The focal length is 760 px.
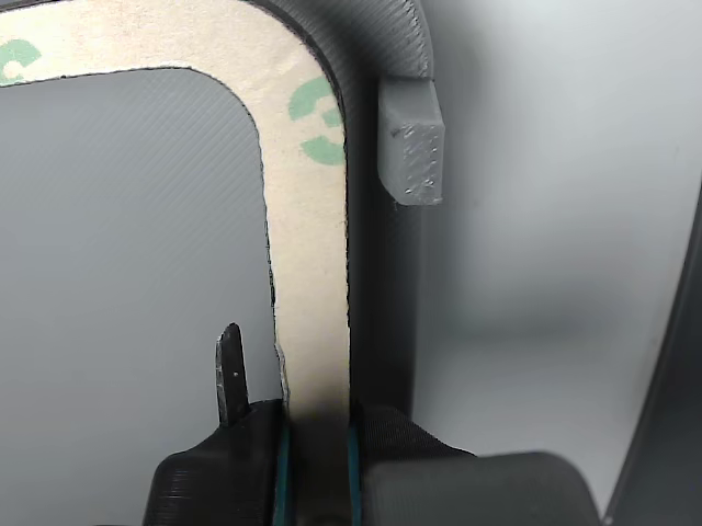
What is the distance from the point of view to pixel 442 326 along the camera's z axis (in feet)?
0.665

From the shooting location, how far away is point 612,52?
161 millimetres

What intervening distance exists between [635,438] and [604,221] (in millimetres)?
83

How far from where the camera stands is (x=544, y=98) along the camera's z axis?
168mm

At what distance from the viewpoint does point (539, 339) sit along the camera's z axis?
8.07 inches

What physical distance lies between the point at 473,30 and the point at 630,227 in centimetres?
6.7

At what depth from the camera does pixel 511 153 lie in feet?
0.577

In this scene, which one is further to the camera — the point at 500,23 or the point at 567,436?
the point at 567,436

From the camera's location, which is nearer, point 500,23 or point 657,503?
point 500,23

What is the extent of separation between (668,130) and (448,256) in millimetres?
66

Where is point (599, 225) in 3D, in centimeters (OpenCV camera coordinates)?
(6.0, -1.4, 18.6)

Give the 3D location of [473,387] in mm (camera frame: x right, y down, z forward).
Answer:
(31, 31, 214)

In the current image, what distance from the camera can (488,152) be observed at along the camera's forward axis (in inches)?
6.93

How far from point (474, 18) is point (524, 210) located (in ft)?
0.167

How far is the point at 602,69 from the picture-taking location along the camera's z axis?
16.4 cm

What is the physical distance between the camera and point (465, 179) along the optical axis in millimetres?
180

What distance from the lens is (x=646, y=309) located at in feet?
0.654

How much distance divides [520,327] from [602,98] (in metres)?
0.068

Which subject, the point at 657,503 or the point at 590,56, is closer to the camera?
the point at 590,56

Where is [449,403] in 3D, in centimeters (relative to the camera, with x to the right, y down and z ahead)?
(2.5, 3.6, 21.8)
